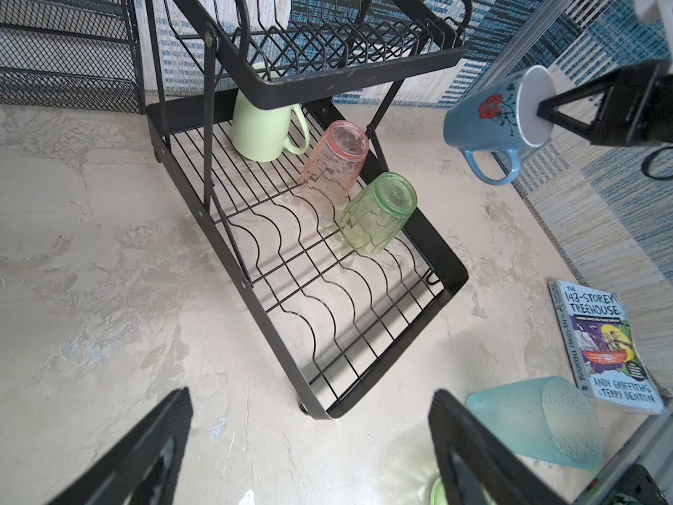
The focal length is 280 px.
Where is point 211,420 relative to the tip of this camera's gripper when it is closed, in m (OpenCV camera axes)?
(-0.121, 0.114, 0.189)

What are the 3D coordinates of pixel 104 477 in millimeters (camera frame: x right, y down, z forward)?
(-50, 46, 58)

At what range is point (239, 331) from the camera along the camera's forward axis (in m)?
0.331

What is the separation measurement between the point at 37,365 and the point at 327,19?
58.0 centimetres

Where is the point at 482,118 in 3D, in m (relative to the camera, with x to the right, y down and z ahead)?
(0.175, -0.153, 0.357)

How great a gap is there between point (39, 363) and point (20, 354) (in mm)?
19

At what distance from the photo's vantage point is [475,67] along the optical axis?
2.338ft

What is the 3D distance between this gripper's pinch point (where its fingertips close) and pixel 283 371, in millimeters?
256

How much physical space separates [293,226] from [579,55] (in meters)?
0.701

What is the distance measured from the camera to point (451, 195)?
605 millimetres

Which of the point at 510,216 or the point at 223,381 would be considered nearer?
the point at 223,381

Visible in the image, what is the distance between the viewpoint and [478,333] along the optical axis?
479 mm

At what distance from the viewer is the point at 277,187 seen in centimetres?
43.1

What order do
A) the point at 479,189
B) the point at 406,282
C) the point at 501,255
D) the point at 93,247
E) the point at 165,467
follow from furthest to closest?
the point at 479,189 > the point at 501,255 > the point at 406,282 > the point at 93,247 > the point at 165,467

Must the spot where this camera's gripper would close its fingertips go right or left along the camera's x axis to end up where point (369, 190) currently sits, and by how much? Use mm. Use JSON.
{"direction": "right", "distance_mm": 49}

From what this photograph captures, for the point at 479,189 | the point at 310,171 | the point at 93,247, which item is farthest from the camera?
the point at 479,189

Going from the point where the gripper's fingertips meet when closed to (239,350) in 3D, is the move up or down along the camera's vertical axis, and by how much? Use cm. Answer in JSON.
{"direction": "down", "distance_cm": 5.8}

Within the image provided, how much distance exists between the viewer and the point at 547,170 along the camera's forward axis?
715mm

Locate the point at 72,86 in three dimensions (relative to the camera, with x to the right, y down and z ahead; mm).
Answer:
(-355, -209, 344)

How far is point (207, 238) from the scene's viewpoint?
0.338m

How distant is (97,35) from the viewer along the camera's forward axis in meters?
0.320

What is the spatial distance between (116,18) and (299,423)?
1.645 ft

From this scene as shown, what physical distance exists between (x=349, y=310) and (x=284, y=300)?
0.094 meters

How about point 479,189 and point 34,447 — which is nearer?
point 34,447

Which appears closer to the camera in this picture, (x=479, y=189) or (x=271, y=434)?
(x=271, y=434)

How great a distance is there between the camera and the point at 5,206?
283 millimetres

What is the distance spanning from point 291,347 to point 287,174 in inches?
9.85
